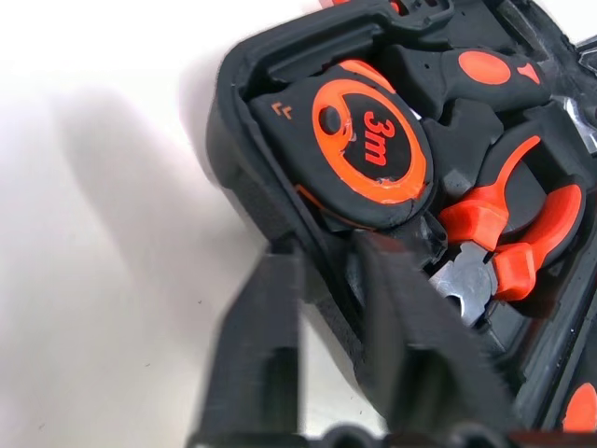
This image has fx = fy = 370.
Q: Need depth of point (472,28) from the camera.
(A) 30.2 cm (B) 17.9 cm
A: B
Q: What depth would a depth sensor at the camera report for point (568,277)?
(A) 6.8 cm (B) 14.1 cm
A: B
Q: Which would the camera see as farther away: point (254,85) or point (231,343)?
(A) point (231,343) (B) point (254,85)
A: B
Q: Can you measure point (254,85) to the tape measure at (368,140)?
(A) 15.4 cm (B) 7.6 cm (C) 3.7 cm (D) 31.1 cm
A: C
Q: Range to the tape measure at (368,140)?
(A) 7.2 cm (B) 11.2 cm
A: B
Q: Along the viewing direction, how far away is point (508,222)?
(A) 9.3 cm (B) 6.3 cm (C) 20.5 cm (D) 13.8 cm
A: D
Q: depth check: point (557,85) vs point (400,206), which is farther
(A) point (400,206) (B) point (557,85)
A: B
